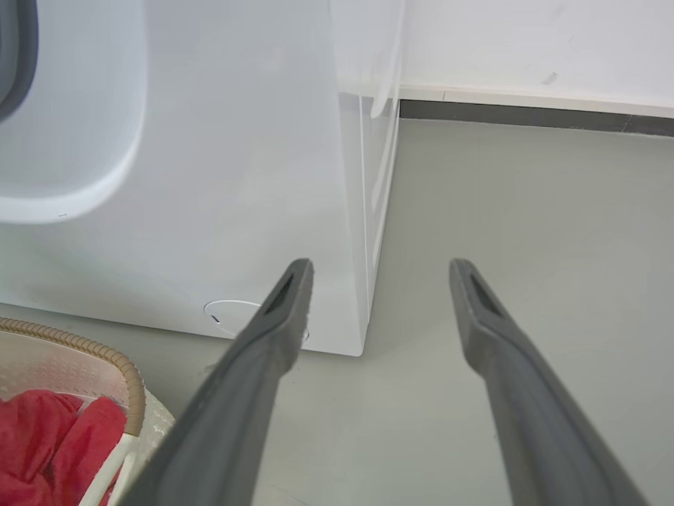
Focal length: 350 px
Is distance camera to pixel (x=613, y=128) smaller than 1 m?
yes
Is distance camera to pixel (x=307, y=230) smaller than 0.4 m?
yes
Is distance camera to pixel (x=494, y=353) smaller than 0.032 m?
no
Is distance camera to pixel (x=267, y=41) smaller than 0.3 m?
yes
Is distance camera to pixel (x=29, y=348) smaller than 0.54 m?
yes
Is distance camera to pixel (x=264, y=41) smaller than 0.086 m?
no
